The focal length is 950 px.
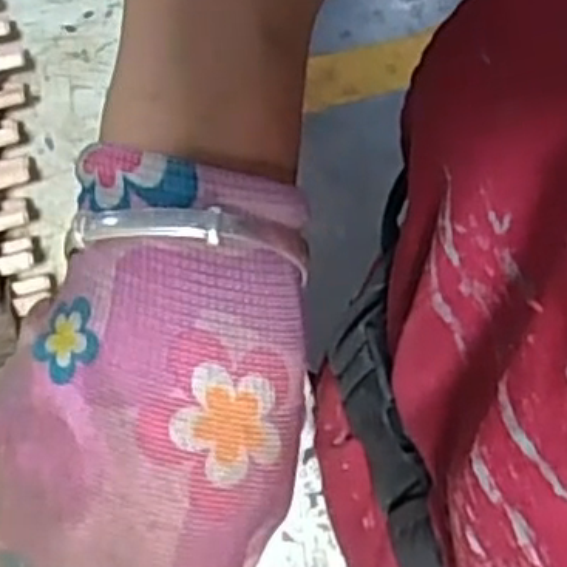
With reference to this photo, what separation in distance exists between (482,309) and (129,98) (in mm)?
104

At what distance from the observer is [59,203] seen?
1.514ft

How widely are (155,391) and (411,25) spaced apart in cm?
152.0

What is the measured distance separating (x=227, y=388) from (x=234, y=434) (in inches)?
0.41

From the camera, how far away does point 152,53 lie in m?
0.24

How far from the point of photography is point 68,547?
0.22 metres

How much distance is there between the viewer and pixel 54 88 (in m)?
0.49

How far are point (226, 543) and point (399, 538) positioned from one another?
0.12 metres

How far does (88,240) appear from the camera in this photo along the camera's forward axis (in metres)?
0.23

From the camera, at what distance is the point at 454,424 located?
257mm

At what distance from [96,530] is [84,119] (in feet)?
1.01

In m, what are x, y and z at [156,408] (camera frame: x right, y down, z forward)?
(-0.028, 0.027, 0.220)

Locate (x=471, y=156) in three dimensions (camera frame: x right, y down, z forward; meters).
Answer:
(0.047, -0.032, 0.234)

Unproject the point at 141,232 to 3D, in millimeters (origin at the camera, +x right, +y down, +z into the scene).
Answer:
(-33, -12, 222)

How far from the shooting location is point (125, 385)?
0.724 ft

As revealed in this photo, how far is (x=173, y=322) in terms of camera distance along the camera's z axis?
0.728ft

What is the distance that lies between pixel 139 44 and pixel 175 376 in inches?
3.35

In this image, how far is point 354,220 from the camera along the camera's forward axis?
1.42m
